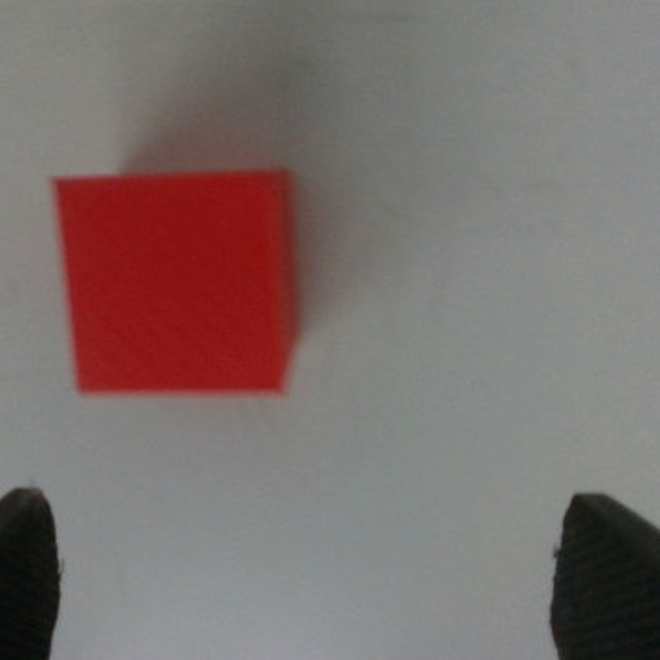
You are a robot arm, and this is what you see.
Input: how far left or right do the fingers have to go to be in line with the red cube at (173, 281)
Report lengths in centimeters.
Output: left 2.5
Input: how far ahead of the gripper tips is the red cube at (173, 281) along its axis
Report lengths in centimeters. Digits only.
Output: 7.1
